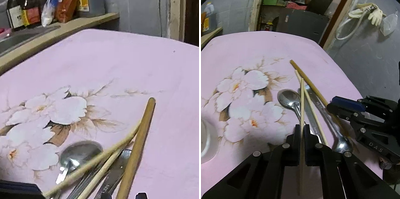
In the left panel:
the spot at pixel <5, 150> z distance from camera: 18.9cm.
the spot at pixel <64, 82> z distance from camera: 29.2cm.
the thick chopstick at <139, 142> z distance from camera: 16.9cm.
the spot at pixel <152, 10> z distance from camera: 69.6cm.
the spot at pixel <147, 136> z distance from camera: 17.9cm.
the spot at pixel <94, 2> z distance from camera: 72.4cm.
